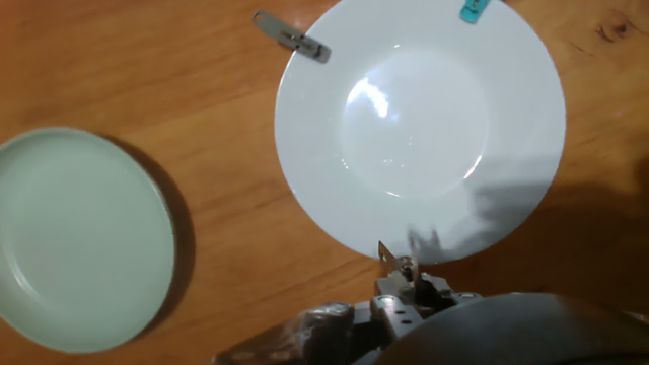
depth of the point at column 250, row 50 Roughly 37.8 centimeters from the viewpoint.
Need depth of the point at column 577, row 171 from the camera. Estimated at 34.8 centimeters.
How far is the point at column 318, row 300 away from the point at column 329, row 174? Close to 11.2 centimeters.
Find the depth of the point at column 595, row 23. Depth: 33.4 centimeters.
